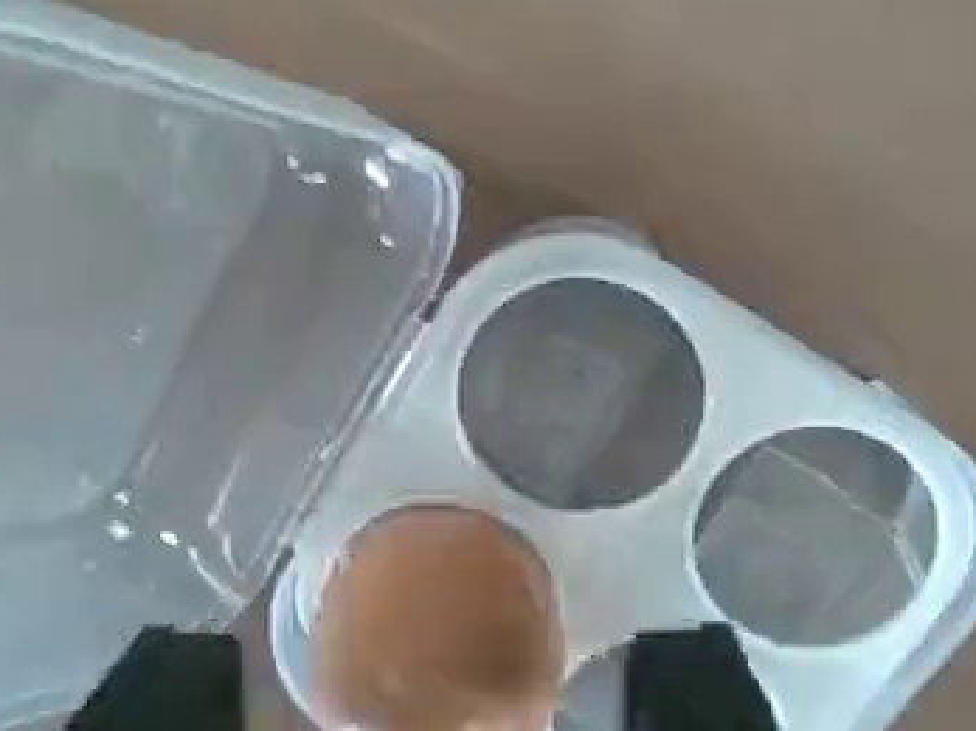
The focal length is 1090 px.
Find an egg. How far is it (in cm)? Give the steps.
Pixel: (434, 631)
Edge pixels: (313, 656), (563, 656)
Span in pixels = 563 - 313 = 250 px
Physical span ≈ 4.1 cm
Distance = focal length × physical span / span in pixels = 1090 × 4.1 / 250 = 17.9 cm
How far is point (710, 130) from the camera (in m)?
0.197
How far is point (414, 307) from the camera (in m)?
0.178
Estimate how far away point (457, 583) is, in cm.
17.4
